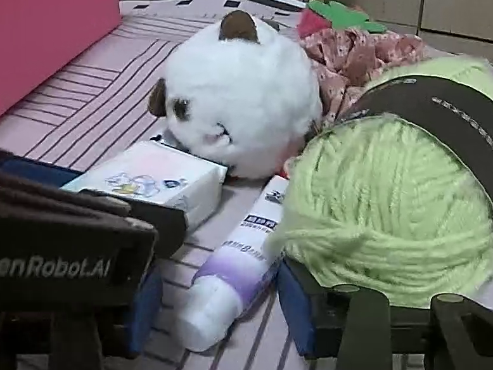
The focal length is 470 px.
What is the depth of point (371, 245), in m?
0.127
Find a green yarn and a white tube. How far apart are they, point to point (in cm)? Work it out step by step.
Green yarn: at (402, 193), depth ≈ 12.5 cm
White tube: at (234, 275), depth ≈ 15.3 cm
Offset across the image ≈ 5.4 cm
Depth offset = 15.3 - 12.5 = 2.8 cm
Distance = sqrt(offset across the image^2 + depth offset^2) = sqrt(5.4^2 + 2.8^2) = 6.1 cm
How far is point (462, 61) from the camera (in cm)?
17.1
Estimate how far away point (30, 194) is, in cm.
9.3
